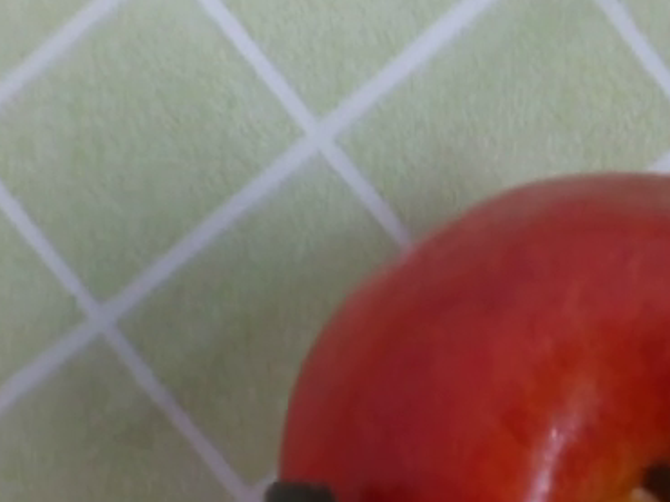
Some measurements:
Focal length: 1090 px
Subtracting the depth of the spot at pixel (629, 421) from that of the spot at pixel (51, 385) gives 7.5 cm.
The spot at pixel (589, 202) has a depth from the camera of 11.9 cm.
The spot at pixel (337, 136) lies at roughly 18.5 cm from the camera.
